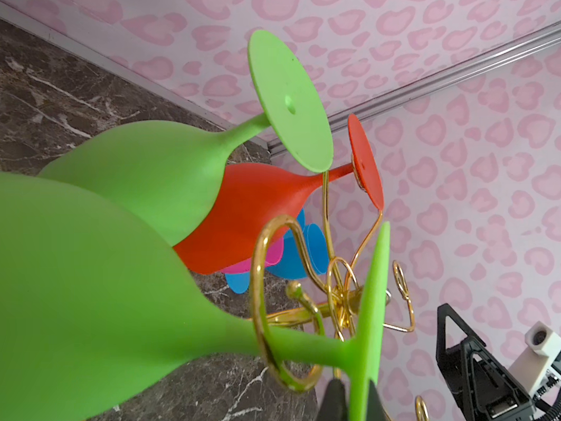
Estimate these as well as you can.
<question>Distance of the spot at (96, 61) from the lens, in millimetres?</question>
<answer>Approx. 555mm</answer>
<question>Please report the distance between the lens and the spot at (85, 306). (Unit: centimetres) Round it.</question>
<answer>Approx. 11cm</answer>
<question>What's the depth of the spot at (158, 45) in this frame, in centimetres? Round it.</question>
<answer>Approx. 57cm</answer>
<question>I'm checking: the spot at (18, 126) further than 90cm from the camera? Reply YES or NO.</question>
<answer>NO</answer>
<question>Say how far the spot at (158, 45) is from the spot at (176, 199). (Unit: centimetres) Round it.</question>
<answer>Approx. 43cm</answer>
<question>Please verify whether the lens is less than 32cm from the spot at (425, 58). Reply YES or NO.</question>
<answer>NO</answer>
